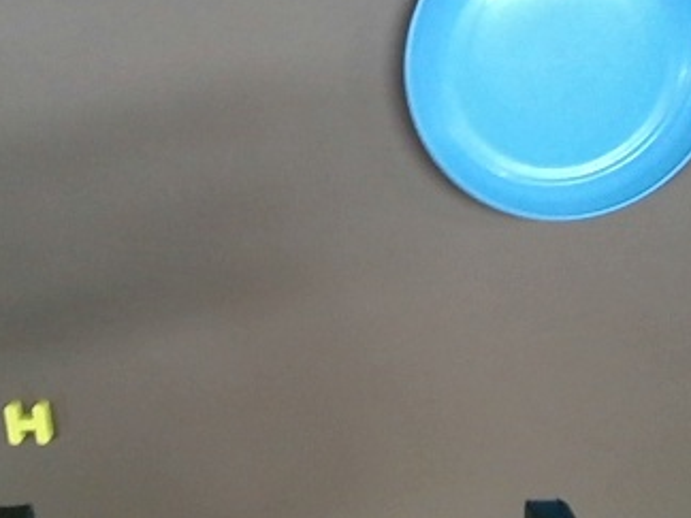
Camera-to-blue plate at pixel (568, 52) range? Measure in centimeters.
50.8 cm
Distance of point (630, 218) from the lens? Measure in centimeters.
54.9 cm
how far between the blue plate at pixel (568, 52) and point (559, 329)
Measure in centimeters.
19.0 cm
Roughly how far is point (497, 359) from point (293, 169) in the actual scene? Measure in centimeters.
19.6 cm
How far away from the viewer does point (497, 359) sit? Measure in centimeters.
58.4 cm
What's the z-distance of point (293, 169) from the camera? Measure in centimeters.
53.8 cm
Estimate the distance that separates point (359, 252) and point (630, 218). Measure in centimeters.
18.1 cm
